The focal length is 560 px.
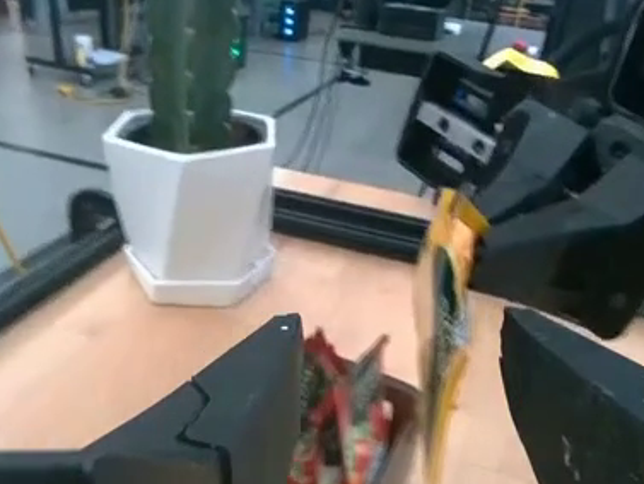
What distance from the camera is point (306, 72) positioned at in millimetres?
4892

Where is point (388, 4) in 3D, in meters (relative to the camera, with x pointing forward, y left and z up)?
(1.020, -0.126, 0.446)

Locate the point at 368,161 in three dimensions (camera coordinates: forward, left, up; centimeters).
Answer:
(311.3, -26.4, 45.5)

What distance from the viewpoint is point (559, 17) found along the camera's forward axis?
0.435m

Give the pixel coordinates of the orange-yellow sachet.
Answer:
[444, 334]

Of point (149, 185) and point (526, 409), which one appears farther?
point (149, 185)

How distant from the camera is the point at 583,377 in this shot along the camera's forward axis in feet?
0.241

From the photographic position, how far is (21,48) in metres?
4.884

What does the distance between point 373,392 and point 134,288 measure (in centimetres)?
28.3

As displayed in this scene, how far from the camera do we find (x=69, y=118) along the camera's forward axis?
350.7cm

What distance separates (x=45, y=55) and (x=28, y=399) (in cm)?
465.9

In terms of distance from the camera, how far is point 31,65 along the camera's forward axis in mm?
4479

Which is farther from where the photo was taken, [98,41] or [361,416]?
[98,41]

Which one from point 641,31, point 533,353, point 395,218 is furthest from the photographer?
point 395,218

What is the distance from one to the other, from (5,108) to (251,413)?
4114 millimetres

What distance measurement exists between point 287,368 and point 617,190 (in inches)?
5.07

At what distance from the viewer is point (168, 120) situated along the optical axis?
0.426 m

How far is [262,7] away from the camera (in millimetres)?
5229
